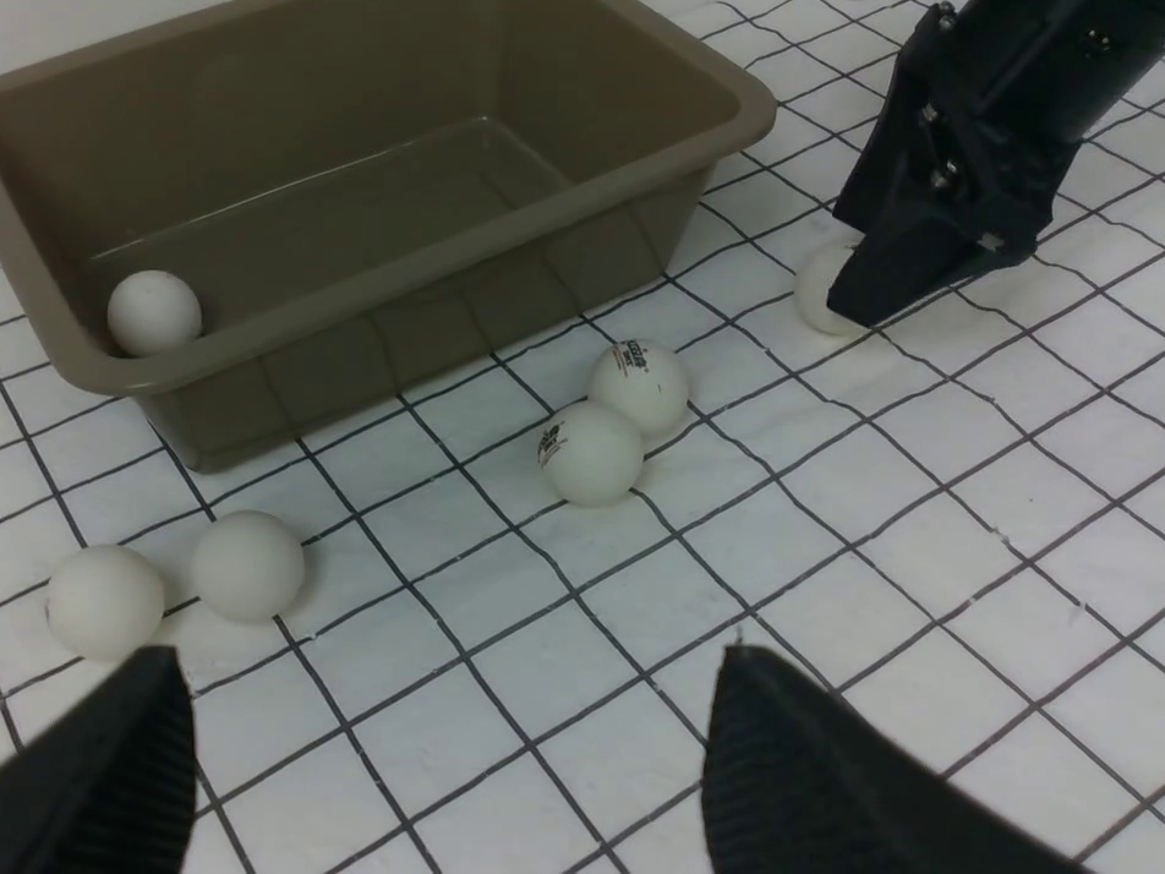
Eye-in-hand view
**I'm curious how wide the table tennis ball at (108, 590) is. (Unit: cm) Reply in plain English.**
The table tennis ball at (108, 590) measures 3.8 centimeters across.

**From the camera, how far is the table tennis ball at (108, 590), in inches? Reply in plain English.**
Measured from the camera, the table tennis ball at (108, 590) is 14.8 inches away.

